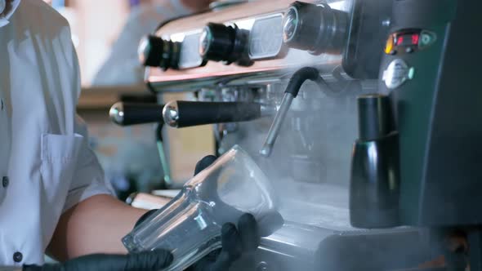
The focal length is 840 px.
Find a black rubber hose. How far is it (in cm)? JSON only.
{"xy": [301, 79], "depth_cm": 102.0}
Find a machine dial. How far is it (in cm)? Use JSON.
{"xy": [224, 44], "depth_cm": 118.6}
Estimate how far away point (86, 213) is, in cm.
133.8
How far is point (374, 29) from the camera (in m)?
0.970
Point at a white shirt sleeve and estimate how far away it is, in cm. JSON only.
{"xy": [87, 157], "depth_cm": 140.7}
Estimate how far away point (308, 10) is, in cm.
99.8
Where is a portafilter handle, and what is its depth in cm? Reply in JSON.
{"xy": [211, 113], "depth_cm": 111.4}
